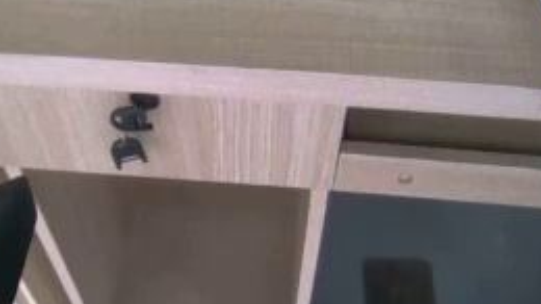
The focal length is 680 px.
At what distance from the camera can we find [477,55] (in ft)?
1.54

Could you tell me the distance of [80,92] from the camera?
0.49 meters

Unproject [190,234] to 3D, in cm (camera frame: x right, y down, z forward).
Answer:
(-12.2, 12.7, 104.0)

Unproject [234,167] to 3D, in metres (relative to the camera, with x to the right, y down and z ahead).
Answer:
(-0.030, 0.014, 0.556)

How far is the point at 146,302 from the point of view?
0.97 meters

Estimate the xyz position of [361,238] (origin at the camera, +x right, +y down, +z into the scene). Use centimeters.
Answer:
(15.6, 15.3, 119.7)

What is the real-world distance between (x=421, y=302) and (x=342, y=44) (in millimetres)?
758

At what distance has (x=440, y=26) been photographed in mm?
484

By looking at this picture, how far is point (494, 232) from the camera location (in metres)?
1.22

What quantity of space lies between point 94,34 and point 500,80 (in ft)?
0.87

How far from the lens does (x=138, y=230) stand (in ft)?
3.41

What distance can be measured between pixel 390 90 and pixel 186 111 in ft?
0.48

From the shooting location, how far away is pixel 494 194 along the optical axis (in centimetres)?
56.7

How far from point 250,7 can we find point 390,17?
95mm

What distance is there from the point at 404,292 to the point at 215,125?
71.8 centimetres

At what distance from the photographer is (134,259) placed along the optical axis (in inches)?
39.75

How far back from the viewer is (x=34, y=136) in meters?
0.54
